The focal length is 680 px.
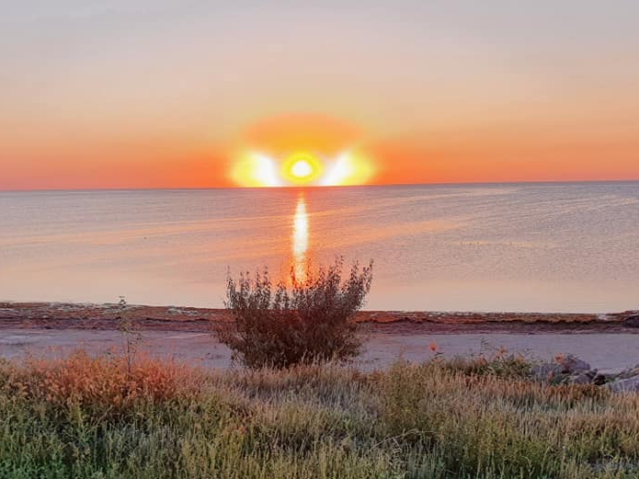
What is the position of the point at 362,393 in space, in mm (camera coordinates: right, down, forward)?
(423, 1512, 6767)

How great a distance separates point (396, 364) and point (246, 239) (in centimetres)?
5116

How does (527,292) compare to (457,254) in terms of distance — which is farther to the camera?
(457,254)

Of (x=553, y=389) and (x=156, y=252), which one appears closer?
(x=553, y=389)

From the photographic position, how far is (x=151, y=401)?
563 cm

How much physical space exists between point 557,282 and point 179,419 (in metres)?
29.6

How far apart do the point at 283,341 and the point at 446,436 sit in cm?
581

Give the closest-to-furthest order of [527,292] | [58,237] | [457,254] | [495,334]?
[495,334]
[527,292]
[457,254]
[58,237]

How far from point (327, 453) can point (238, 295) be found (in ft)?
21.2

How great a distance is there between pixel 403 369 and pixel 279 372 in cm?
256

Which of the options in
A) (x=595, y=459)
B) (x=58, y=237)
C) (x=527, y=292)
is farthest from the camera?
(x=58, y=237)

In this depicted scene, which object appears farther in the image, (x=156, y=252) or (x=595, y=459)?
(x=156, y=252)

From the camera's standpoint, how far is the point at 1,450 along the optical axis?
453 cm

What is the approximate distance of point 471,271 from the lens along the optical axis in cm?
3614

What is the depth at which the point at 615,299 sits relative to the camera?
2779 cm

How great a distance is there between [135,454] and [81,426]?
1.87 feet

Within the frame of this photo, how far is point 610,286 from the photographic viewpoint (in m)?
31.3

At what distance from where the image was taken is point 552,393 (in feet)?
24.6

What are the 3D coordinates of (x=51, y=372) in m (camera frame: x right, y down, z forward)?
(-2.54, 1.26, 6.35)

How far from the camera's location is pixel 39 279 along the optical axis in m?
32.6

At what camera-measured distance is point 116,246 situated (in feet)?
163

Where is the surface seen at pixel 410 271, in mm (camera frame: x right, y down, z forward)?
(4789, 1702, 36441)

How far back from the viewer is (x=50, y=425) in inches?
208
